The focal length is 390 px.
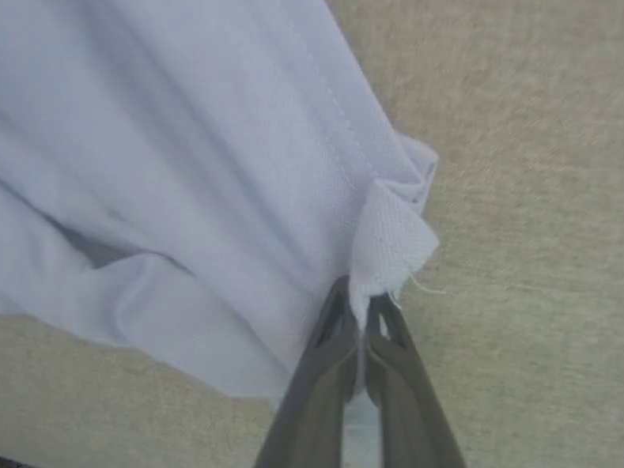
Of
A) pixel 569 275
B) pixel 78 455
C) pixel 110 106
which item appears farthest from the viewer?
pixel 78 455

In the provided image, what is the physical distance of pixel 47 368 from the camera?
15.8 centimetres

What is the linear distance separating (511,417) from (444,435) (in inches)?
2.76

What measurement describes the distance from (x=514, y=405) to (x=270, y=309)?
78 mm

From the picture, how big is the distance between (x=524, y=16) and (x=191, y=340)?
0.132 m

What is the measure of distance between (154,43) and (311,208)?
0.061 meters

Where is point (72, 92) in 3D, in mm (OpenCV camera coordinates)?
(-70, -42, 121)

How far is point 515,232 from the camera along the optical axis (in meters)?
0.102

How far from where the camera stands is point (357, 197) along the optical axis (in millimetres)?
111

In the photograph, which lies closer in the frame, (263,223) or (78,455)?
(263,223)

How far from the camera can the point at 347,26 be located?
108mm

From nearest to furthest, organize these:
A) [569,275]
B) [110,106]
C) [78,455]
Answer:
[569,275]
[110,106]
[78,455]

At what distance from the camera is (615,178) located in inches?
3.77

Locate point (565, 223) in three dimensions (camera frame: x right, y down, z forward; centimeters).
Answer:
(6.8, -0.3, 9.9)

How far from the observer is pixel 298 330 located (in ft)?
0.380

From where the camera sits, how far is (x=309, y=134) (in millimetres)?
111

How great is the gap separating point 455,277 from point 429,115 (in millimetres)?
45

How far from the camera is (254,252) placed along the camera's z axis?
119mm

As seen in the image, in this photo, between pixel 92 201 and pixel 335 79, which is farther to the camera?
pixel 92 201

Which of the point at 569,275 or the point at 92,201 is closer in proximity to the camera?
the point at 569,275

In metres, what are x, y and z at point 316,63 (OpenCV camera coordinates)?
(0.002, -0.046, 0.107)

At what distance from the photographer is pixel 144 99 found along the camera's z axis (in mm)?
120

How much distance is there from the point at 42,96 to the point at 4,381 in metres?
0.120
